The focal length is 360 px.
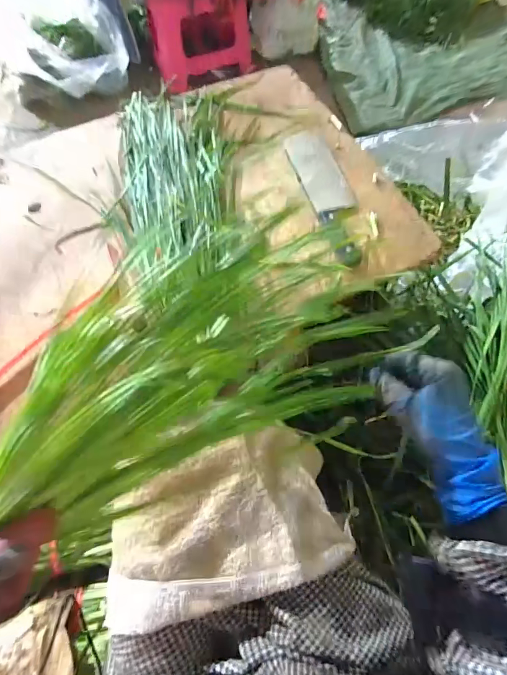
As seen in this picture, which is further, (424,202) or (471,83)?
(471,83)

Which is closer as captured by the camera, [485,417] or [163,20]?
[485,417]

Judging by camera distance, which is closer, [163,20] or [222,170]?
[222,170]

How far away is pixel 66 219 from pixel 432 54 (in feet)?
4.97

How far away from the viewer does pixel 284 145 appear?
60.2cm

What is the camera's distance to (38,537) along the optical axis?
23.1 cm

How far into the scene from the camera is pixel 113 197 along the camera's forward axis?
570 millimetres

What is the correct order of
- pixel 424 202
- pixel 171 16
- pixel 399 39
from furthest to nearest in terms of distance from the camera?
pixel 399 39, pixel 171 16, pixel 424 202

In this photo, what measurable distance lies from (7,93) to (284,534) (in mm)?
1733

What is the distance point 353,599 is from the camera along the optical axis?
1.191ft

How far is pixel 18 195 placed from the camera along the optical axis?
0.58 m

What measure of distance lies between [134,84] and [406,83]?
100.4cm

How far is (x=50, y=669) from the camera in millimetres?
544

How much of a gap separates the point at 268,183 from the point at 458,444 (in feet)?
1.49

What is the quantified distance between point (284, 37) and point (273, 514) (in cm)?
152.3

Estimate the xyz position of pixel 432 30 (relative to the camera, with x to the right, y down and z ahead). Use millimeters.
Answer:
(661, -1136, 1336)

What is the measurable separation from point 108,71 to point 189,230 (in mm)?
1023

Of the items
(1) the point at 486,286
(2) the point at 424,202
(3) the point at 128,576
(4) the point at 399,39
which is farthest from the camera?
(4) the point at 399,39

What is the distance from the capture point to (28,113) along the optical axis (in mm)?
1260

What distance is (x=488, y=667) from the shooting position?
258 mm

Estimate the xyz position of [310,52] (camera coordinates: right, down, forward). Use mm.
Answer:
(210, -1045, 1323)

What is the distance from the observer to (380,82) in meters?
1.28

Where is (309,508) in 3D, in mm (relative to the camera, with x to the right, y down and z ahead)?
(61, 187, 395)
